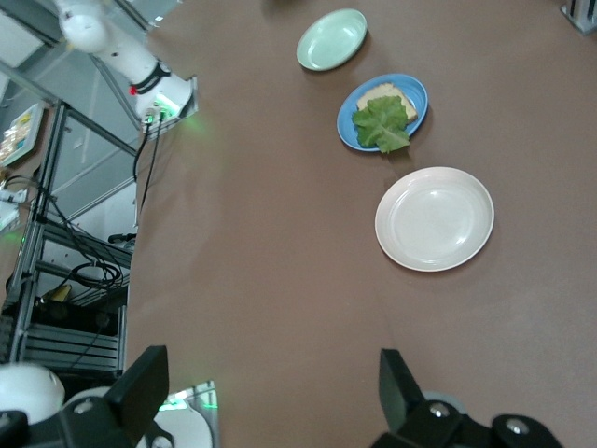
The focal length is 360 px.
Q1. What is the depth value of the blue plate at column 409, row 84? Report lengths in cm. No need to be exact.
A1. 77

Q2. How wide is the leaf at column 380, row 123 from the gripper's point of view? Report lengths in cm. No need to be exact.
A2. 10

